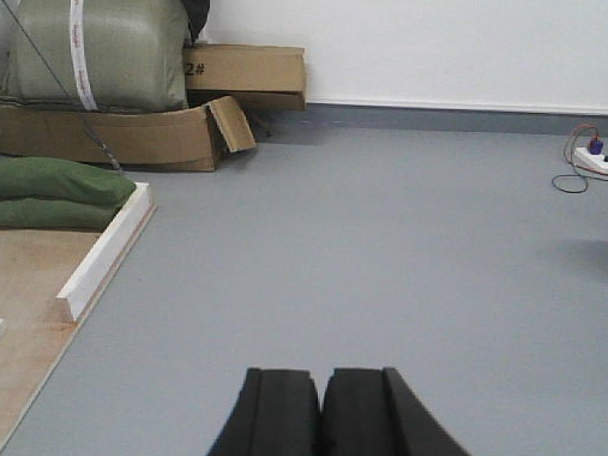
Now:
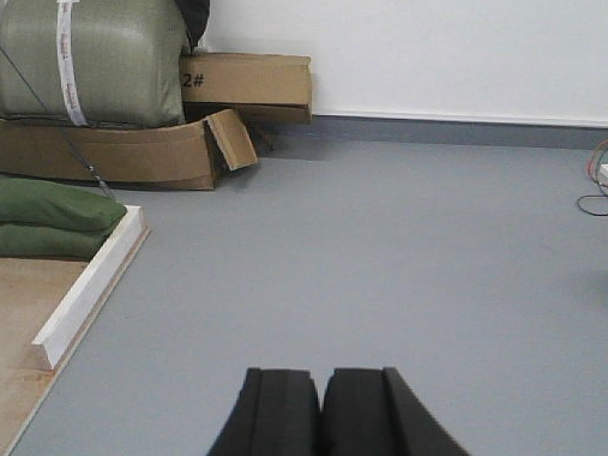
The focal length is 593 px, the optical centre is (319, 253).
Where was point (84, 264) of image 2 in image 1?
[98, 234]
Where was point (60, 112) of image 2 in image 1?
[73, 97]
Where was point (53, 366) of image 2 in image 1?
[75, 318]
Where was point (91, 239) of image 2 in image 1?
[105, 211]
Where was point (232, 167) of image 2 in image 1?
[232, 149]
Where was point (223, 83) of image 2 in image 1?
[223, 72]
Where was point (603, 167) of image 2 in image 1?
[578, 150]
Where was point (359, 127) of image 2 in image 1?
[350, 115]
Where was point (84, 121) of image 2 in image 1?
[95, 106]
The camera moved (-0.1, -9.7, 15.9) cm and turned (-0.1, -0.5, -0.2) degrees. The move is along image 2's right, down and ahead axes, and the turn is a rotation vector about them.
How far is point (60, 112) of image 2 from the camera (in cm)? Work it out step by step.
Same point in image 1: (73, 97)
Lens distortion: small
With the camera's turn undone = (73, 97) rotated by (0.1, 0.5, 0.2) degrees = (79, 96)
Parallax in x = 79 - 60 = 19 px
Pixels from centre = 79 - 319 = -240 px
Depth = (focal length · move right - pixels from centre · move ahead) / parallax = (593 · (-0.1) - (-240) · 15.9) / 19 = (-59.3 - (-3816)) / 19 = 3756.7 / 19 = 197.7 cm
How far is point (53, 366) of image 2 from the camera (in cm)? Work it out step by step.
Same point in image 1: (75, 318)
Lens distortion: small
With the camera's turn undone = (75, 318) rotated by (0.1, 0.5, 0.2) degrees = (81, 316)
Parallax in y = 316 - 366 = -50 px
Pixels from centre = 316 - 253 = 63 px
Depth = (focal length · move down - pixels from centre · move ahead) / parallax = (593 · (-9.7) - 63 · 15.9) / (-50) = (-5752.1 - 1001.7) / (-50) = -6753.8 / (-50) = 135.1 cm
